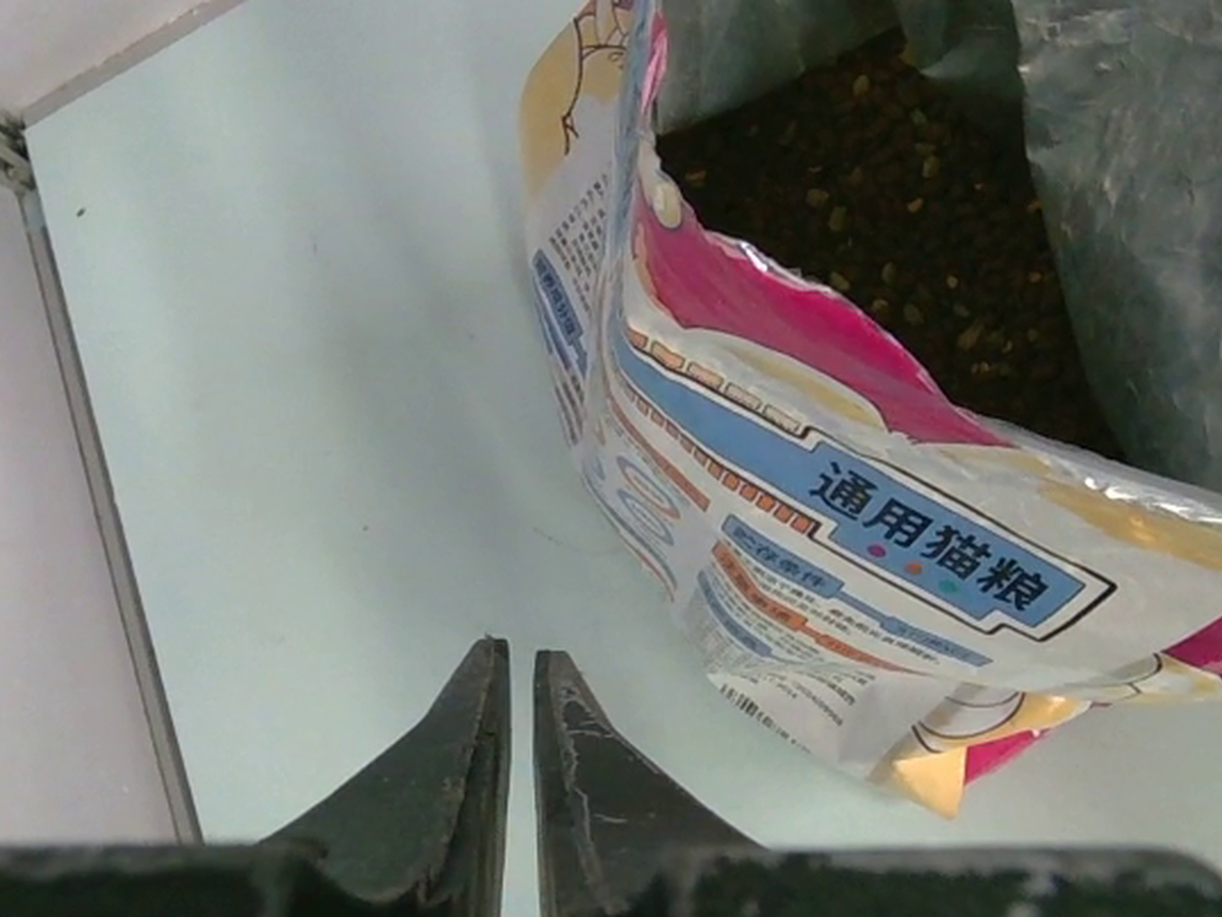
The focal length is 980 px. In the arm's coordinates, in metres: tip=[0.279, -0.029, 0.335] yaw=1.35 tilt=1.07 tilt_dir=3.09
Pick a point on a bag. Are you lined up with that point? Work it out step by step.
Bag: at (940, 581)
Going straight down, the gripper lands at: (725, 691)
Error right in the picture: about 0.071 m
Error up in the picture: about 0.019 m
Picture right, in the arm's axes = (cos(yaw), sin(yaw)) = (cos(1.35), sin(1.35)) = (0.219, 0.976)
Picture up, in the arm's axes = (-sin(yaw), cos(yaw)) = (-0.976, 0.219)
Move = error right * picture right + error up * picture up = 0.071 * (0.219, 0.976) + 0.019 * (-0.976, 0.219) = (-0.003, 0.073) m
Goal = tip + move = (0.279, -0.029) + (-0.003, 0.073) = (0.276, 0.044) m
Distance to move = sqrt((-0.003)^2 + 0.073^2) = 0.073 m
Lined up (within 0.02 m)? 0.073 >= 0.02, so no
